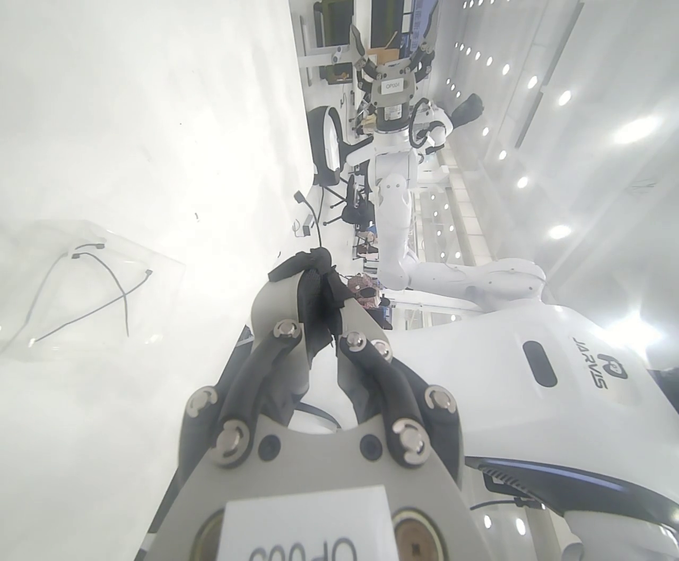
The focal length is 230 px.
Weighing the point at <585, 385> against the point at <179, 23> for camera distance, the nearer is the point at <179, 23>.
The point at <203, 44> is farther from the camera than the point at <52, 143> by five inches.
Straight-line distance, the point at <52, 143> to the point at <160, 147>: four inches.
